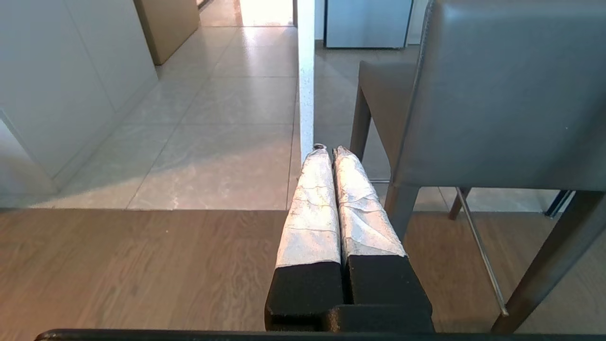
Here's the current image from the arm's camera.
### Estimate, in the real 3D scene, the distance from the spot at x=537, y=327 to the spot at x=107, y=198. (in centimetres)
My estimate is 150.6 cm.

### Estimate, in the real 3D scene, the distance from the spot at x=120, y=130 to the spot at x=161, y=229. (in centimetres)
My estimate is 79.2 cm.

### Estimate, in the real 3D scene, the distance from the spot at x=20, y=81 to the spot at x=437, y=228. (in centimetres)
My estimate is 157.3 cm.

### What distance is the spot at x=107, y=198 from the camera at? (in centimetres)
120.5 cm from the camera.

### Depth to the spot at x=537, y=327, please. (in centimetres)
It's about 83.8 cm away.

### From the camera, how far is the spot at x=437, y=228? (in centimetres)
Approximately 109.4 cm.

